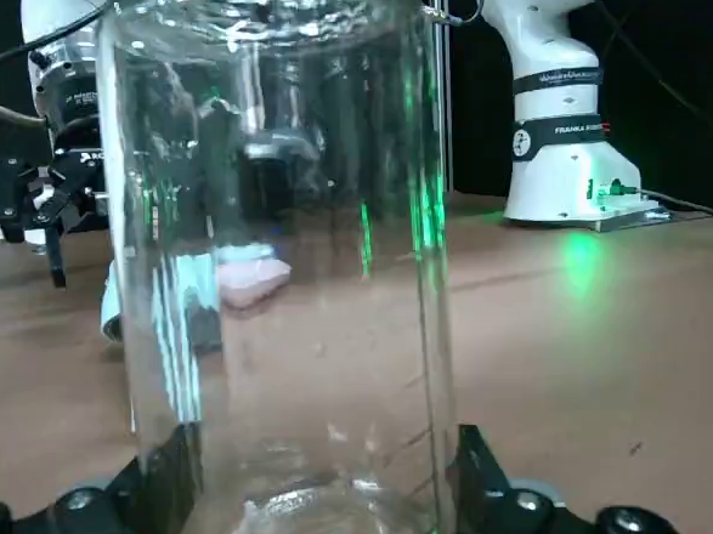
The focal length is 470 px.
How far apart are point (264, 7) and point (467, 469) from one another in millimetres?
118

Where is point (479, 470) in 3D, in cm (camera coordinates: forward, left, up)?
(11.1, -2.9, -4.9)

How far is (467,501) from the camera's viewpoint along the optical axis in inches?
4.60

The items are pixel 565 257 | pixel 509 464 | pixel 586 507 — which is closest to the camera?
pixel 586 507

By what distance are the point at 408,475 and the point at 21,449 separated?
0.654 ft

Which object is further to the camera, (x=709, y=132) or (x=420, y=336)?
(x=709, y=132)

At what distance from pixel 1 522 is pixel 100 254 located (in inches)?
30.55

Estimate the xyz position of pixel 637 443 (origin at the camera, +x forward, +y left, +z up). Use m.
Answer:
(0.190, -0.115, -0.072)

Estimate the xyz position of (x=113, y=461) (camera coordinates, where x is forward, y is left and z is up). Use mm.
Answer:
(202, 107, -86)

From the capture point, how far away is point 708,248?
0.50m

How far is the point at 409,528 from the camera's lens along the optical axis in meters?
0.12

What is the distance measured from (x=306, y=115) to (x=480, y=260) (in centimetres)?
44.4

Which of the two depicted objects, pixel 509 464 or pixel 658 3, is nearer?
pixel 509 464

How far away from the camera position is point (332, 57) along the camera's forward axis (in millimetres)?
105

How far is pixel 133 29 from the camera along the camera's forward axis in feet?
0.33

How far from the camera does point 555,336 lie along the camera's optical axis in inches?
12.01

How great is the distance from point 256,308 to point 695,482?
169 mm

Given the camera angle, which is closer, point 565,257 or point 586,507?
point 586,507

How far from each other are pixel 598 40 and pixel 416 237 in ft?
2.31

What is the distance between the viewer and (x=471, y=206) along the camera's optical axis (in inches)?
38.60

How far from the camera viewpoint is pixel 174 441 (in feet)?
0.36

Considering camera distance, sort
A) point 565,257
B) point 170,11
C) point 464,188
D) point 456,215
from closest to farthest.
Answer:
1. point 170,11
2. point 565,257
3. point 456,215
4. point 464,188

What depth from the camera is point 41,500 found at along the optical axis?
0.18m
